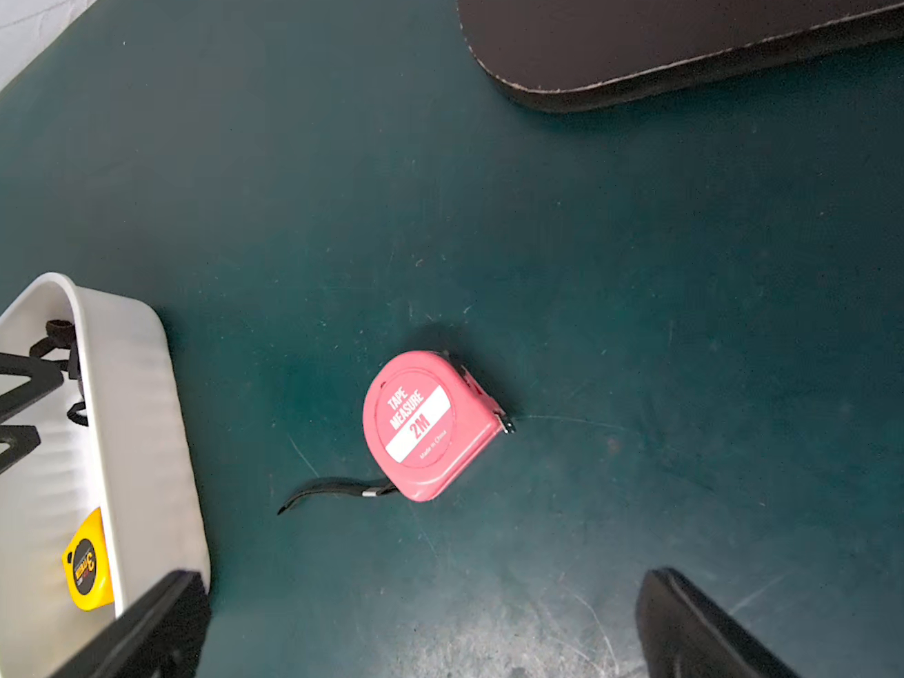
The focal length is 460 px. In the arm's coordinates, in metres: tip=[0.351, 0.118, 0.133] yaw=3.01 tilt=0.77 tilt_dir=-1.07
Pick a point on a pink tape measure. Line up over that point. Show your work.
Pink tape measure: pixel (431, 419)
Spot straight below the gripper: (560, 503)
Error right in the image ≈ -0.052 m
Error up in the image ≈ 0.032 m
Image right, in the arm's axes = (cos(yaw), sin(yaw)) = (cos(3.01), sin(3.01)) = (-0.991, 0.131)
Image up, in the arm's axes = (-sin(yaw), cos(yaw)) = (-0.131, -0.991)
Move = error right × image right + error up × image up = -0.052 × (-0.991, 0.131) + 0.032 × (-0.131, -0.991) = (0.047, -0.039) m
Target = tip + move = (0.351, 0.118) + (0.047, -0.039) = (0.398, 0.079) m
Length of the move = √(0.047² + (-0.039)²) = 0.061 m
Lined up to begin with (within 0.02 m)? 0.061 ≥ 0.02, so no
